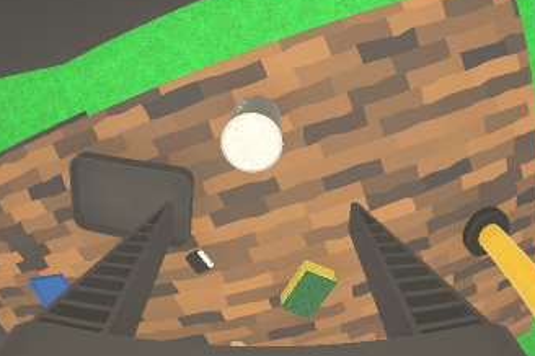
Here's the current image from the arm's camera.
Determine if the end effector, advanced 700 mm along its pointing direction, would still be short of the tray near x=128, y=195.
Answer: No
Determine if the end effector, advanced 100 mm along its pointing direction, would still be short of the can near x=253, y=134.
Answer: Yes
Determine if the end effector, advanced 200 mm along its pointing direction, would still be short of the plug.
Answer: Yes
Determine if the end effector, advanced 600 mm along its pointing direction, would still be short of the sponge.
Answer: No
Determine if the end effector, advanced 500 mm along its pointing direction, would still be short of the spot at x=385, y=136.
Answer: No
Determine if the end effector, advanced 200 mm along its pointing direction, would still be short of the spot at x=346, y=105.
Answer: Yes
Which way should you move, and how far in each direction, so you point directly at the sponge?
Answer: Right: 73 mm, down: 297 mm
